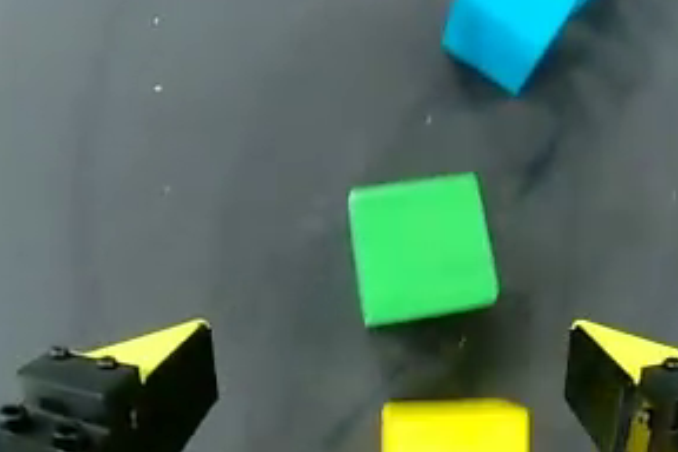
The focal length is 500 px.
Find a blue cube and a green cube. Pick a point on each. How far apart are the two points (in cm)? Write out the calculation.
Blue cube: pixel (512, 8), depth ≈ 13.6 cm
Green cube: pixel (422, 248), depth ≈ 10.9 cm
Difference across the image ≈ 6.8 cm
Depth difference = 13.6 - 10.9 = 2.7 cm
Straight-line distance = sqrt(difference across the image^2 + depth difference^2) = sqrt(6.8^2 + 2.7^2) = 7.3 cm
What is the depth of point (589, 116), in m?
0.16
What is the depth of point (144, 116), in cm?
14.3
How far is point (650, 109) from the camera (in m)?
0.16
